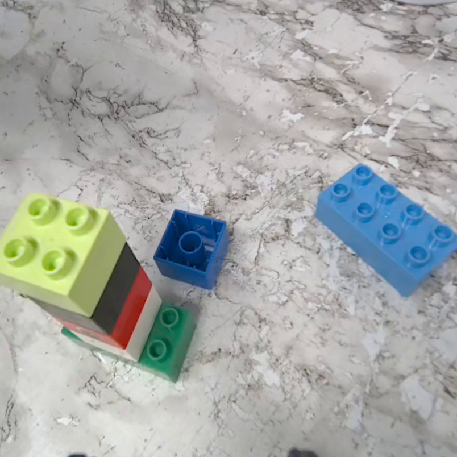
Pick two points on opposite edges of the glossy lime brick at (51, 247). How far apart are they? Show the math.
Actual span ≈ 4.1 cm
Edges: (5, 229), (112, 271)
Span in the image = √((112 - 5)² + (271 - 229)²) = 115 px
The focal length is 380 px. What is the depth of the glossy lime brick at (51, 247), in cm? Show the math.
Depth = focal length · actual span / span in the image = 380 · 4.1 / 115 = 13.5 cm
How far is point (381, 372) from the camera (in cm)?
18.2
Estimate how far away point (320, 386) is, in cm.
18.4
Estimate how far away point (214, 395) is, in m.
0.192
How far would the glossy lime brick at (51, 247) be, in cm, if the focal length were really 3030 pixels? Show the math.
Depth = focal length · actual span / span in the image = 3030 · 4.1 / 115 = 108.0 cm
